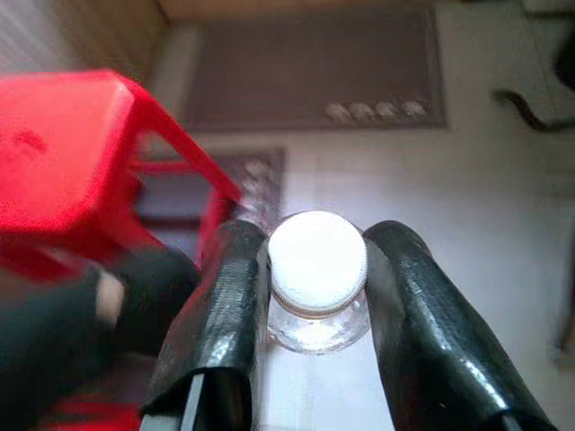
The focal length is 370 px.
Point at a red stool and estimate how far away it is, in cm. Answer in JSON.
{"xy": [73, 127], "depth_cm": 52.6}
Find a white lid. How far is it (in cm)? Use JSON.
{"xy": [318, 255], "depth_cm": 9.3}
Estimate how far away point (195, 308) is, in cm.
6.3
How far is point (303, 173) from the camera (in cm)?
95.3
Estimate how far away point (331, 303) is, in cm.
8.7
